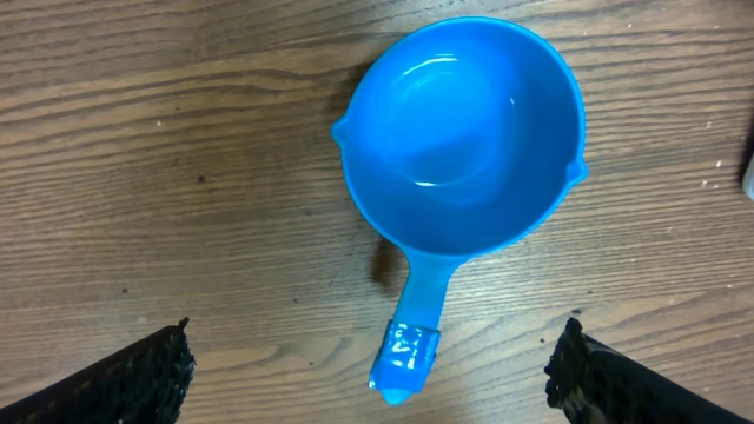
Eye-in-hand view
fingertips to the small blue scoop at (460, 130) along approach axis (cm):
10.6
L/R offset from the jaws to the small blue scoop at (460, 130) (cm):
right 3.8
Own-frame vertical TCP shift toward the small blue scoop at (460, 130):
up
